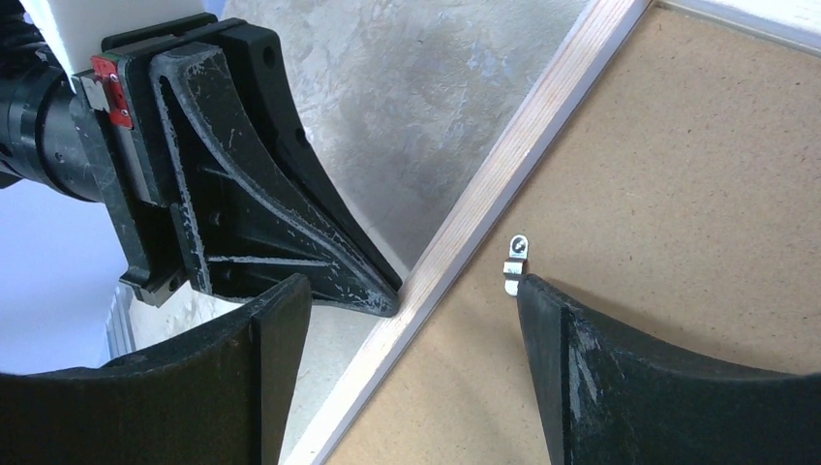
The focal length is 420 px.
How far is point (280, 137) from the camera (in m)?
0.154
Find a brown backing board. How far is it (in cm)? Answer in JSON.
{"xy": [665, 208], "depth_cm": 12.6}
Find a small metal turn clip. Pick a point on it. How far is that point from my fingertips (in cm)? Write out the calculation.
Where the fingertips would meet: pixel (413, 282), depth ~ 15.0 cm
Small metal turn clip: pixel (517, 256), depth ~ 15.8 cm
Forward = object depth - fingertip depth = 15.8 - 15.0 = 0.8 cm
Right of the fingertips ~ 3.9 cm
Down from the fingertips ~ -0.9 cm
Distance = sqrt(forward**2 + right**2 + down**2) = sqrt(0.8**2 + 3.9**2 + (-0.9)**2) = 4.1 cm
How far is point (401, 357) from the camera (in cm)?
19.4
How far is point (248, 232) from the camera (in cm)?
16.7
